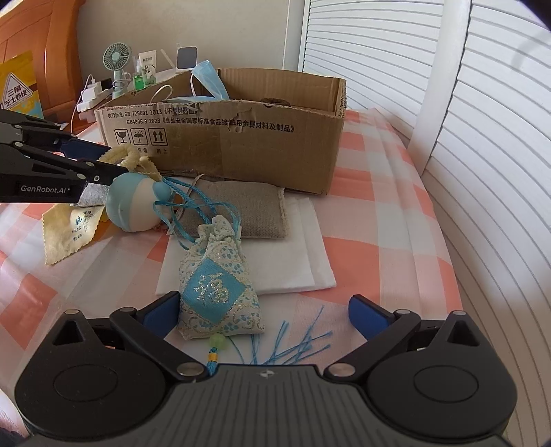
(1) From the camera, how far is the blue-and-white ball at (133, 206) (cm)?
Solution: approximately 16.6 cm
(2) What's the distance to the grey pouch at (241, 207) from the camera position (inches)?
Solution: approximately 7.6 in
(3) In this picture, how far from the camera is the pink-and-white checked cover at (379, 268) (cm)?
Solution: approximately 17.3 cm
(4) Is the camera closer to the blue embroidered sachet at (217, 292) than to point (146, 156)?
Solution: yes
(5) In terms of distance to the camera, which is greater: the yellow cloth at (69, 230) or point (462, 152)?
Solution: point (462, 152)
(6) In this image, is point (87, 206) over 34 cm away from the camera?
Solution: no
